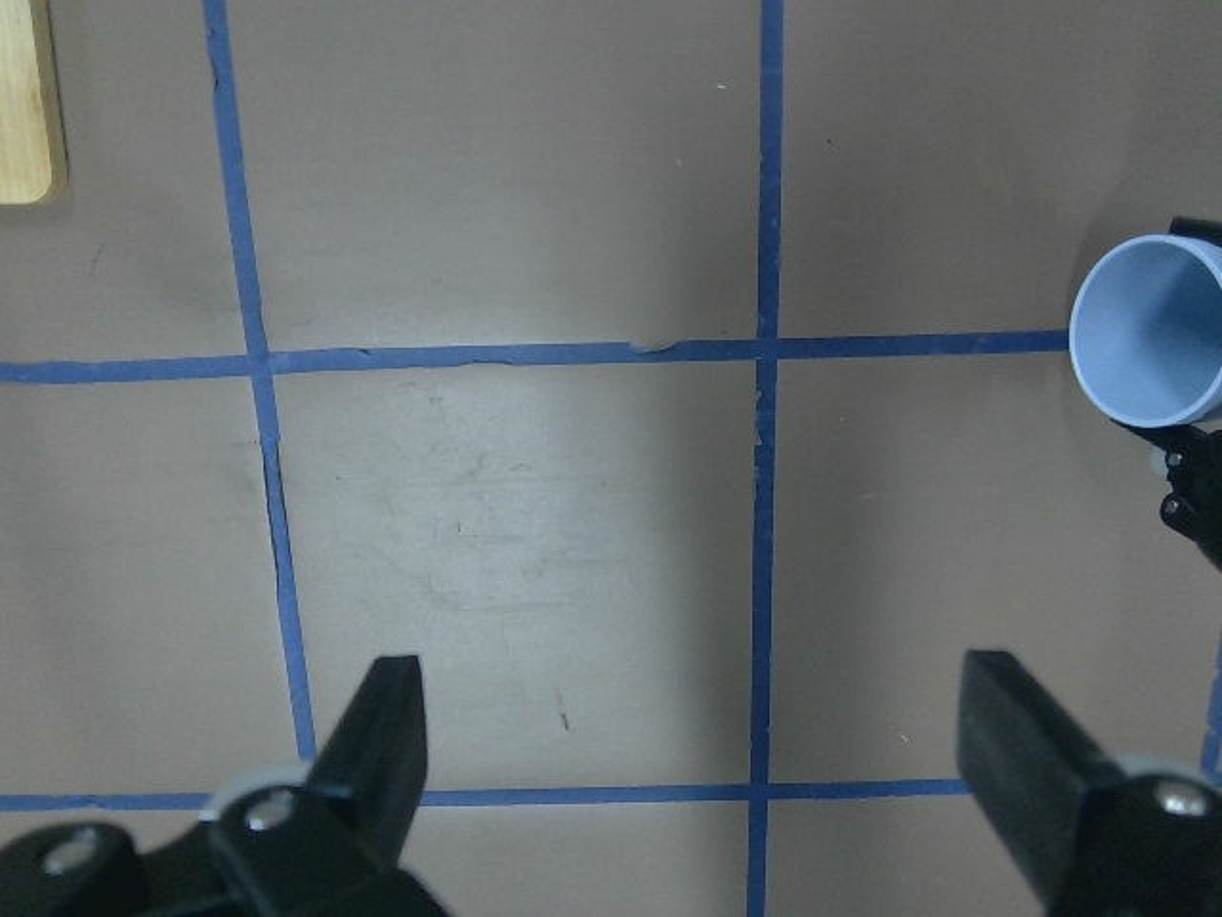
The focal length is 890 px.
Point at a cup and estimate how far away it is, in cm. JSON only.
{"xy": [1148, 306], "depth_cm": 38.7}
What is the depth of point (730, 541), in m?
0.439
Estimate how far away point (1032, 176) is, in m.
0.396
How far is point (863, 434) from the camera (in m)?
0.425
